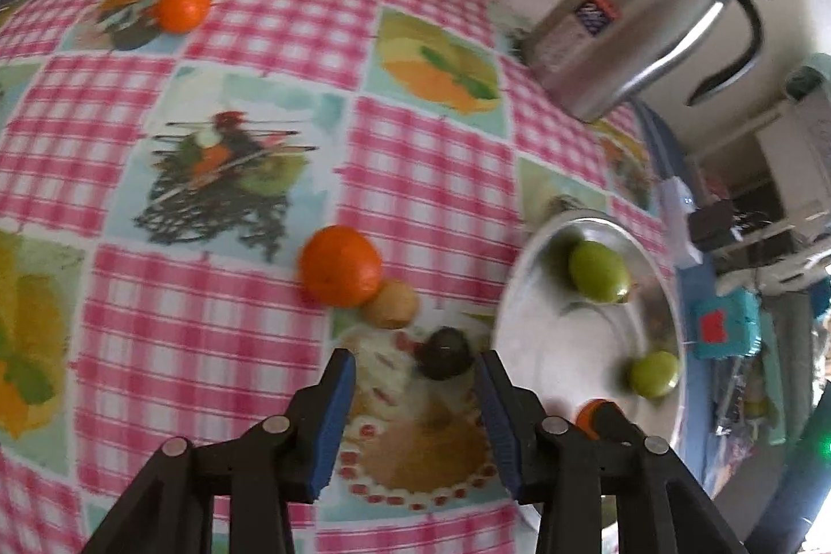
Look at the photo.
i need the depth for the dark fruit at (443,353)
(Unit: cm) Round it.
16 cm
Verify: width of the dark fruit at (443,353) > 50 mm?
No
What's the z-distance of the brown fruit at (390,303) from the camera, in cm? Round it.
16 cm
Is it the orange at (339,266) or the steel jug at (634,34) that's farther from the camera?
The steel jug
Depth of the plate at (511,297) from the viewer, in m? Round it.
0.17 m
